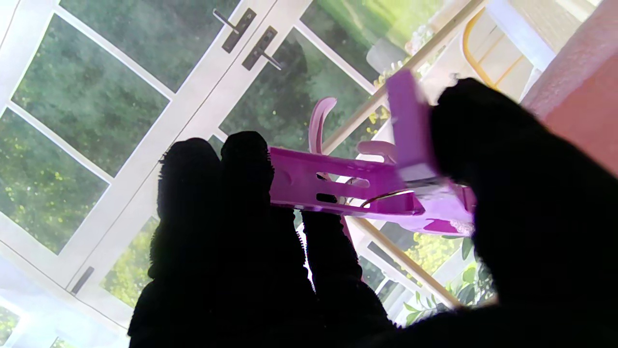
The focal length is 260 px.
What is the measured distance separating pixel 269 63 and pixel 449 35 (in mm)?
254

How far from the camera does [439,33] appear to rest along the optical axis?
0.305m

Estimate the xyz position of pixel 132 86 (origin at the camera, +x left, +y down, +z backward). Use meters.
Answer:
(0.274, -0.147, -0.432)

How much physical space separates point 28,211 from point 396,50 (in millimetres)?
700

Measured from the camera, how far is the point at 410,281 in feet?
1.750

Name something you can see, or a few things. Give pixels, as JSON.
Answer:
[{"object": "peg", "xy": [357, 193]}]

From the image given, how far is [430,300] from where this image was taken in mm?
559

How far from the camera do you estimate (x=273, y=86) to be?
431 millimetres

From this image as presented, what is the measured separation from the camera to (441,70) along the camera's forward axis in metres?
0.451

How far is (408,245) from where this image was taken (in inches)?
20.23

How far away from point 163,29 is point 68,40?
6.13 inches

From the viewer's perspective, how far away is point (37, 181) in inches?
17.97

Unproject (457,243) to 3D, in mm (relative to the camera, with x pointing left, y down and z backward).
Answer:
(-324, 139, -534)

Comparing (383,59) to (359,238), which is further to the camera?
(359,238)

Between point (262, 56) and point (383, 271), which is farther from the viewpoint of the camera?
point (383, 271)

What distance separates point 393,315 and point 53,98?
744 mm

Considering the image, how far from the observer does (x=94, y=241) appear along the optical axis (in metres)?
0.473
